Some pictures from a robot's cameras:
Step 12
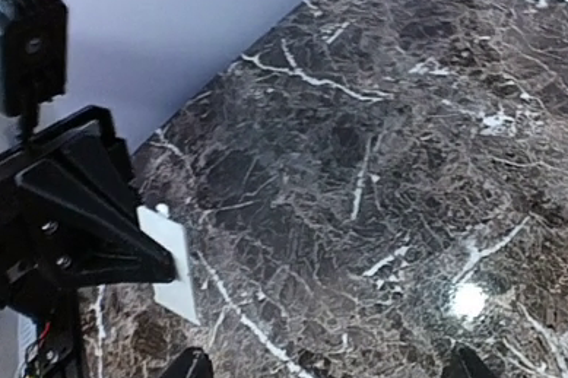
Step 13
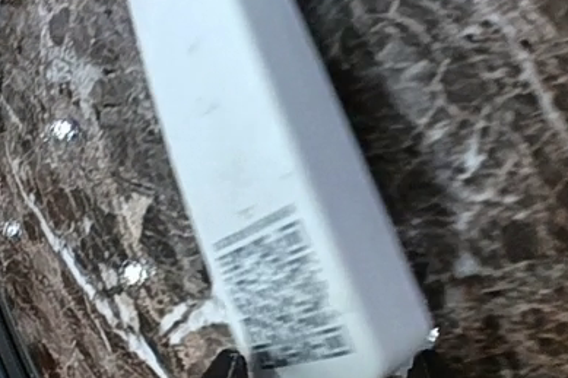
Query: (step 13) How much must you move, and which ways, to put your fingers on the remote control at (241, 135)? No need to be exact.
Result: Left: 2 centimetres, up: 4 centimetres, forward: 2 centimetres.
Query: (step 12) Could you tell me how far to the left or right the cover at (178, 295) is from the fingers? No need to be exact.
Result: Left: 6 centimetres.
